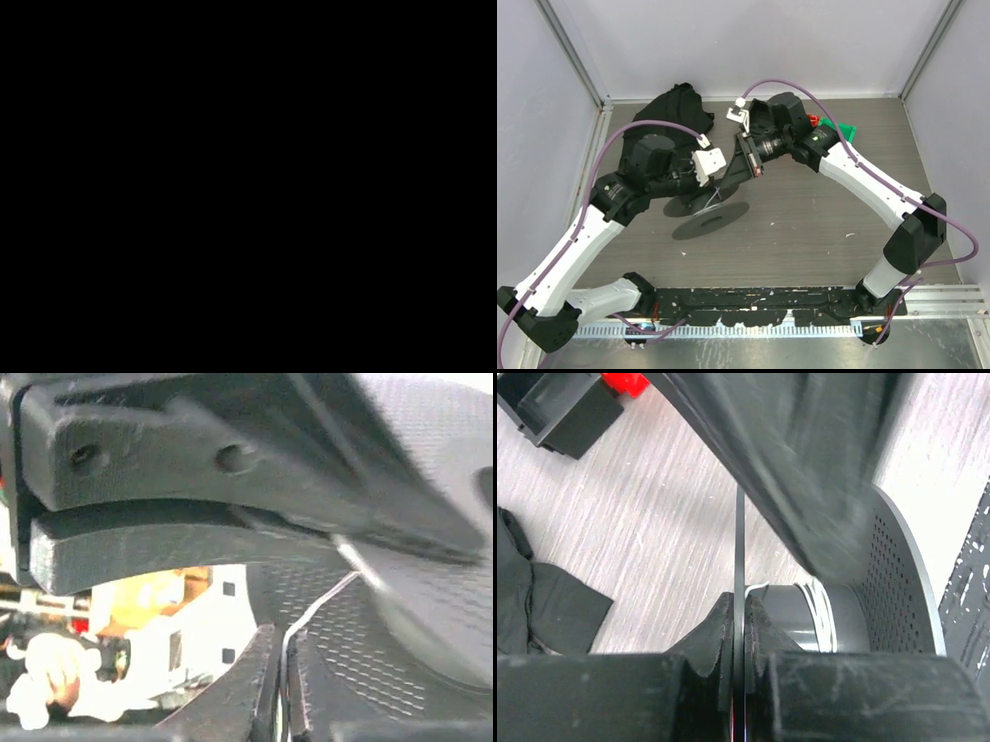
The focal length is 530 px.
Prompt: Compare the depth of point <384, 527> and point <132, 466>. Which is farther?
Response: Point <384, 527>.

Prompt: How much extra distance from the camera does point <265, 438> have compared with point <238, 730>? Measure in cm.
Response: About 6.4 cm.

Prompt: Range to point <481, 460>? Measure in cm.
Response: About 20.0 cm.

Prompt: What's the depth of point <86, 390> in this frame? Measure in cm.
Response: About 10.9 cm.

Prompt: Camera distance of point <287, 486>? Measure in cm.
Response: About 13.2 cm.

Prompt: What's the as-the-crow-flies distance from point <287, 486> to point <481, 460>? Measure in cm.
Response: About 10.9 cm.

